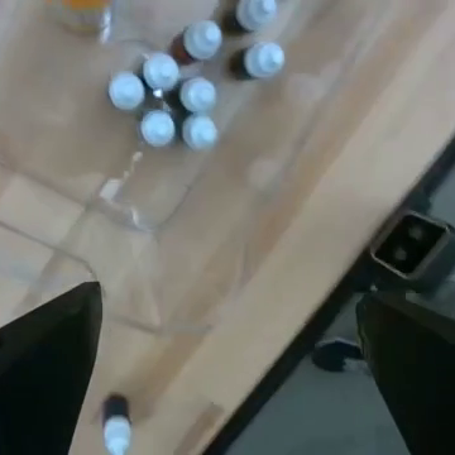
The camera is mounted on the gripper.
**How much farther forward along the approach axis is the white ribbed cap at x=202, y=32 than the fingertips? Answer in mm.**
about 119 millimeters

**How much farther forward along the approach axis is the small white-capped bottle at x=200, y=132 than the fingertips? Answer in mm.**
about 124 millimeters

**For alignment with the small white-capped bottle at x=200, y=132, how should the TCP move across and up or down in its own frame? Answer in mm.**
left by 9 millimeters, then up by 31 millimeters

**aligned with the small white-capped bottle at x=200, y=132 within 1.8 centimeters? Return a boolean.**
false

